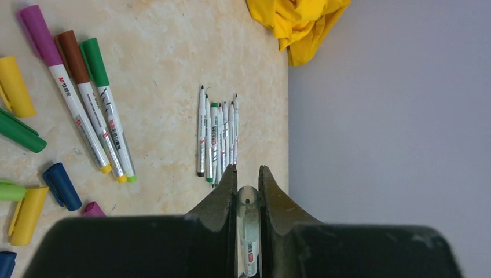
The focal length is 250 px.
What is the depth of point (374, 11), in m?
0.696
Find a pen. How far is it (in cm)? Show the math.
Position in the image: (89, 46)
Endpoints: (87, 40), (133, 181)
Size in the image = sqrt((133 - 87)^2 + (181 - 40)^2) = 148 px
Actual size: about 13.8 cm
Distance from the camera = focal length * actual size / size in the image = 250 * 13.8 / 148 = 23.3 cm
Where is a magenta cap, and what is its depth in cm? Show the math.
Position in the image: (29, 15)
Endpoints: (29, 42), (49, 33)
Size in the image = sqrt((49 - 29)^2 + (42 - 33)^2) = 22 px
Actual size: about 1.6 cm
Distance from the camera = focal length * actual size / size in the image = 250 * 1.6 / 22 = 18.2 cm
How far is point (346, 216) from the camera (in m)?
0.781
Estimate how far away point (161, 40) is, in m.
0.301
